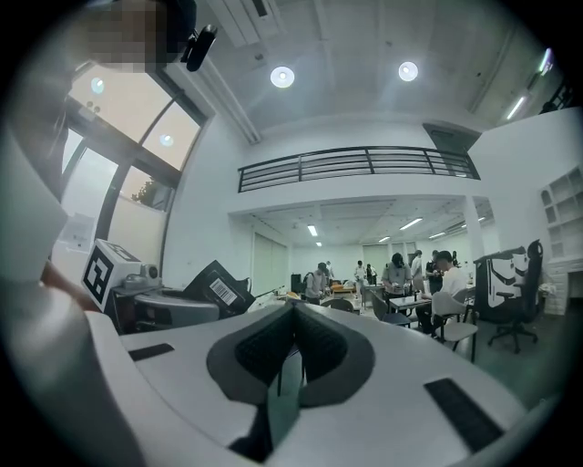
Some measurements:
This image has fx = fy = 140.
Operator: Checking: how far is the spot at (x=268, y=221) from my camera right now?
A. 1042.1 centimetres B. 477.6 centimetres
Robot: B. 477.6 centimetres
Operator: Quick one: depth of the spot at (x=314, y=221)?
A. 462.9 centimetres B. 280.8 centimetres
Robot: A. 462.9 centimetres
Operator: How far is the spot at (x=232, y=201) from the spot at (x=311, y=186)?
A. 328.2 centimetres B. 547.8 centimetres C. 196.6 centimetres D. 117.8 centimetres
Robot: C. 196.6 centimetres
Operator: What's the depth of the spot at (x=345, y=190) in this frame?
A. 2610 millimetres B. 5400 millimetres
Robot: A. 2610 millimetres
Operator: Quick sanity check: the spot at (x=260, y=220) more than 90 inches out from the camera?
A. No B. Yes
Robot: B. Yes
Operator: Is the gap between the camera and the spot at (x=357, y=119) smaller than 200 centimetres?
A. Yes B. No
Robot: B. No
